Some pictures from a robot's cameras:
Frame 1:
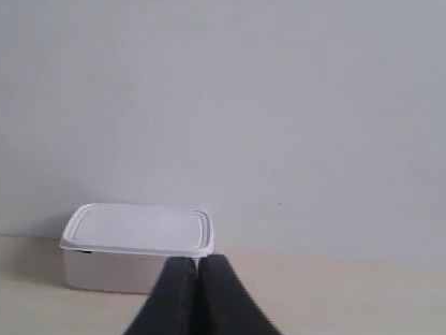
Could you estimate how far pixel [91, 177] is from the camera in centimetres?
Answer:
approx. 73.6 centimeters
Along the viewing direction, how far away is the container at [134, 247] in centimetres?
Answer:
approx. 62.8 centimeters
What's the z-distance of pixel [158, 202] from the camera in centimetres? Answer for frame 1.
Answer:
approx. 75.1 centimeters
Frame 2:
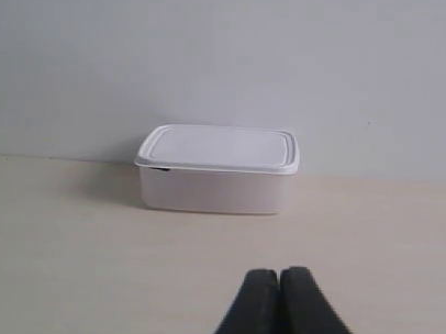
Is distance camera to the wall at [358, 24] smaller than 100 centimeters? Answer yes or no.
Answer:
yes
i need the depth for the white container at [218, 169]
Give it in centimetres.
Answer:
approx. 60.5 centimeters
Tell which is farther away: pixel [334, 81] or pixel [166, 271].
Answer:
pixel [334, 81]
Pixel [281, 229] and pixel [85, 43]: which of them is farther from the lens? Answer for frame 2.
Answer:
pixel [85, 43]
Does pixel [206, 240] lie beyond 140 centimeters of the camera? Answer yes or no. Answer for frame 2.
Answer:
no
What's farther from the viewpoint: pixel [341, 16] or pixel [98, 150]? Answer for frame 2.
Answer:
pixel [98, 150]
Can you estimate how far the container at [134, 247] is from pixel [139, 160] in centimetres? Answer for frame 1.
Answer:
approx. 14.5 centimeters
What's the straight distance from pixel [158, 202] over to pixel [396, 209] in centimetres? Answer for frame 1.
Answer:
approx. 33.3 centimeters
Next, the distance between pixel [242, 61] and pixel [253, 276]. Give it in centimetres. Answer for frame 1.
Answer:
approx. 28.6 centimeters
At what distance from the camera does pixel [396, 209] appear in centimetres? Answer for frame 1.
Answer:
approx. 75.5 centimeters
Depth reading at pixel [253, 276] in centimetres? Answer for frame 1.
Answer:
approx. 72.2 centimeters
